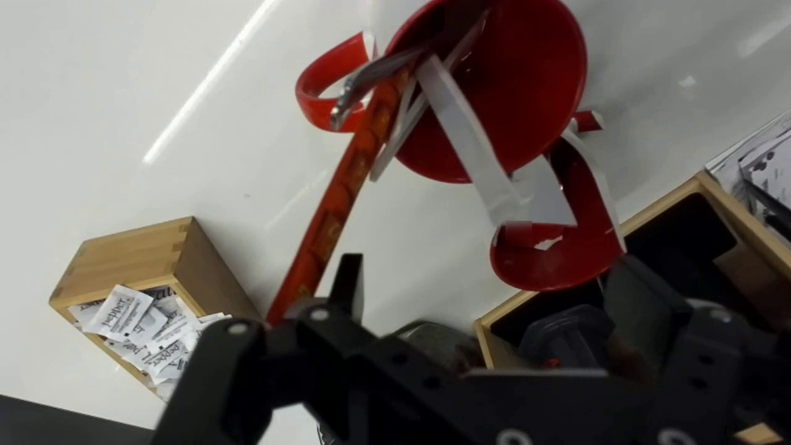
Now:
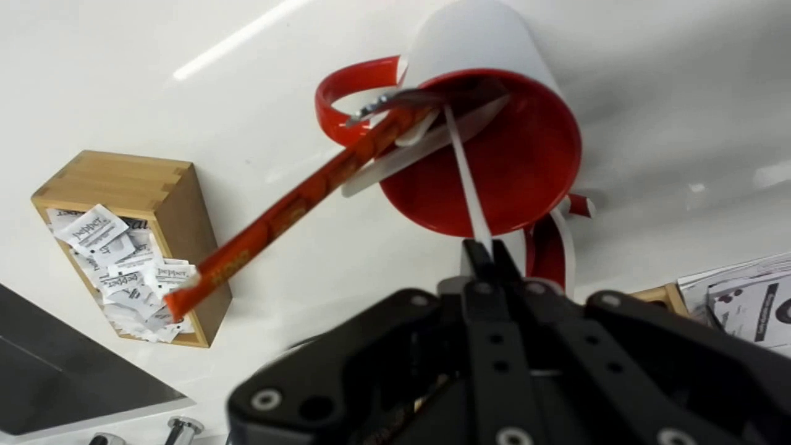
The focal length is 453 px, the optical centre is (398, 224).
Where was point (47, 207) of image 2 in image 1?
[67, 307]
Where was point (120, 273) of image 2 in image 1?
[160, 347]
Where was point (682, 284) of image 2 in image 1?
[712, 168]
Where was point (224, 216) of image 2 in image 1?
[242, 258]
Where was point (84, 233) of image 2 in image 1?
[113, 319]
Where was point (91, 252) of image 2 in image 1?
[126, 335]
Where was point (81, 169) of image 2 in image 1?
[87, 259]
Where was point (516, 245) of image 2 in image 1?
[546, 174]
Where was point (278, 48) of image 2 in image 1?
[239, 68]
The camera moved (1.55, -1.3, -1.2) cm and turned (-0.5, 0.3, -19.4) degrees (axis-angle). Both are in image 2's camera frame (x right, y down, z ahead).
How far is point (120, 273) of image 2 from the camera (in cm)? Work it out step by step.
In image 1: (160, 347)
Lens distortion: small
With the camera's turn undone = (160, 347) rotated by (0.5, -0.3, 19.4) degrees = (131, 257)
Parallax in y = 257 − 273 = -16 px
Pixels from centre = 257 − 224 = 33 px
Depth = (focal length × move down − pixels from centre × move ahead) / parallax = (453 × (-1.3) − 33 × (-1.2)) / (-16) = (-588.9 − (-39.6)) / (-16) = -549.3 / (-16) = 34.3 cm
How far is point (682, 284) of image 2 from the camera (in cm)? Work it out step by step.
In image 1: (712, 168)
Lens distortion: small
With the camera's turn undone = (712, 168) rotated by (0.5, -0.3, 19.4) degrees = (710, 271)
Parallax in x = 710 − 682 = 28 px
Pixels from centre = 710 − 398 = 312 px
Depth = (focal length × move right − pixels from centre × move ahead) / parallax = (453 × 1.55 − 312 × (-1.2)) / 28 = (702.15 − (-374.4)) / 28 = 1076.55 / 28 = 38.4 cm
